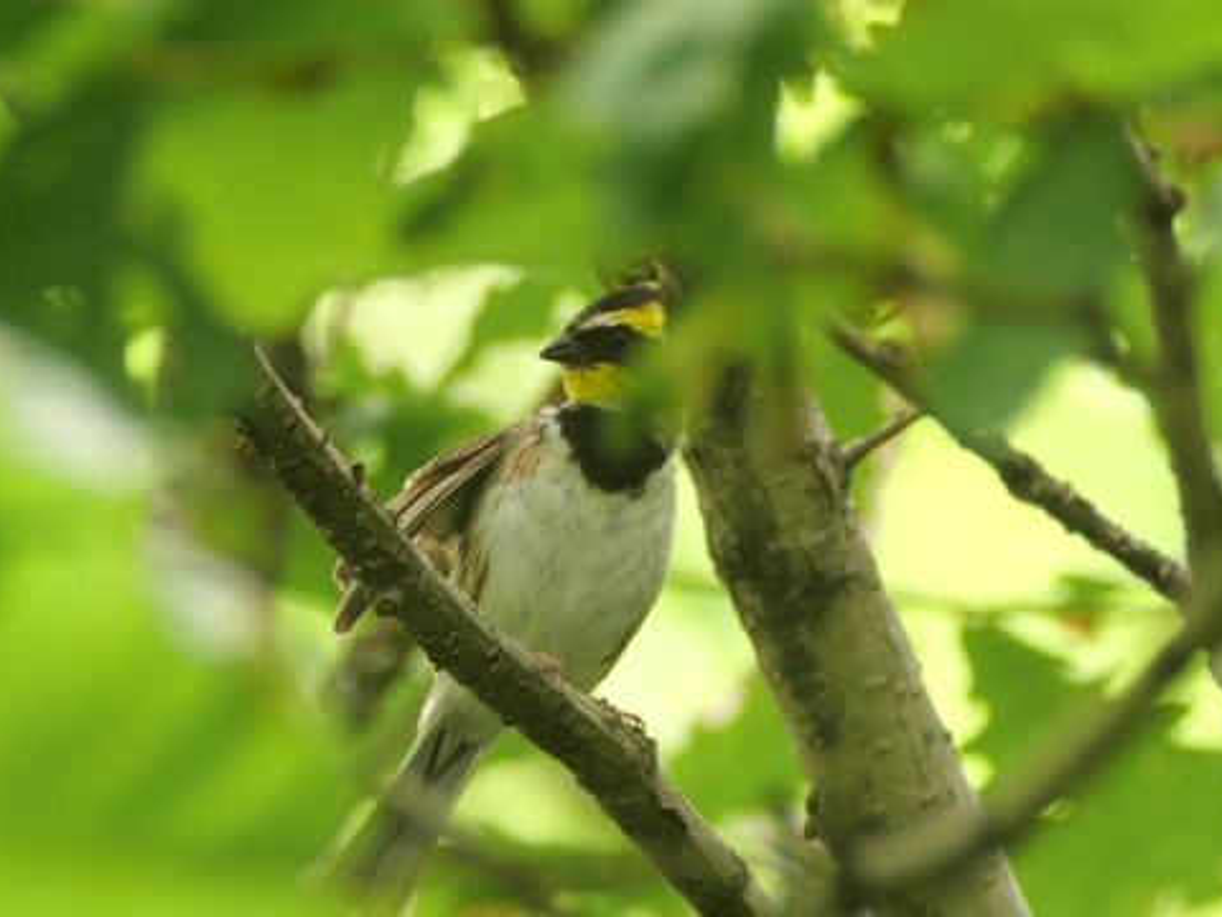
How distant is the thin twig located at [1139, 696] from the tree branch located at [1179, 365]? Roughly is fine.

0.07 m

